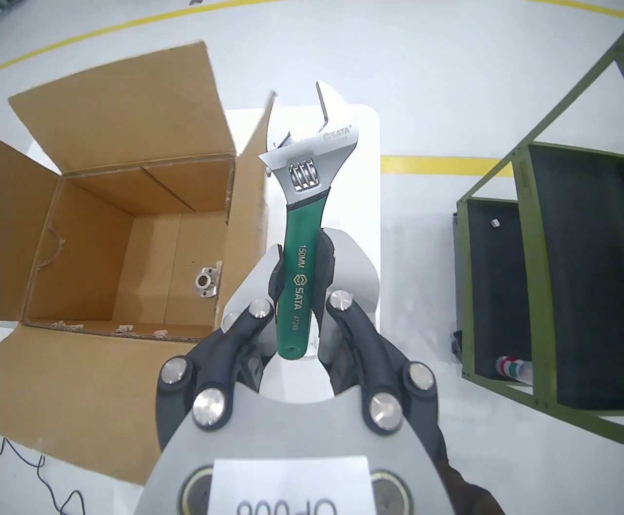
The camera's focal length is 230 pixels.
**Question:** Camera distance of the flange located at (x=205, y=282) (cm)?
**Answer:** About 43.5 cm

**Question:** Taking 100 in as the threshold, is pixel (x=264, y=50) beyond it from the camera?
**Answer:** Nope

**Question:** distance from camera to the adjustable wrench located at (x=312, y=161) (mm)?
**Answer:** About 108 mm

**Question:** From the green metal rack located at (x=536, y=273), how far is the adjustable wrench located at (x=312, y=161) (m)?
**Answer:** About 0.692 m

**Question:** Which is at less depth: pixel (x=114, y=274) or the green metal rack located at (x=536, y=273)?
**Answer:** Pixel (x=114, y=274)

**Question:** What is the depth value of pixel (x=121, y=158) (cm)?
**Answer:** About 32.2 cm

